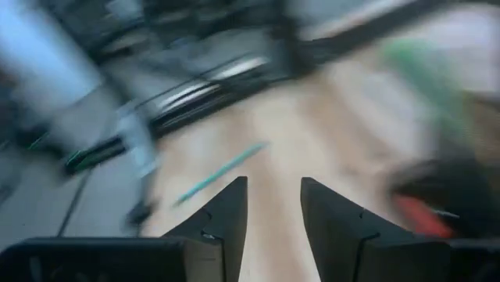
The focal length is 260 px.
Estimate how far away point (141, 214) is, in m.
0.433
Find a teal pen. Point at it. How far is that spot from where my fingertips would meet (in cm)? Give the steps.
Where the fingertips would meet: at (275, 186), depth ≈ 10.9 cm
Teal pen: at (254, 149), depth ≈ 44.8 cm
Ahead = object depth - fingertip depth = 44.8 - 10.9 = 33.9 cm
Right of the fingertips ≈ -0.5 cm
Down from the fingertips ≈ -0.7 cm
Distance = √(ahead² + right² + down²) = √(33.9² + (-0.5)² + (-0.7)²) = 33.9 cm
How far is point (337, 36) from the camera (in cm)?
57.9
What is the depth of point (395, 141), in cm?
35.0
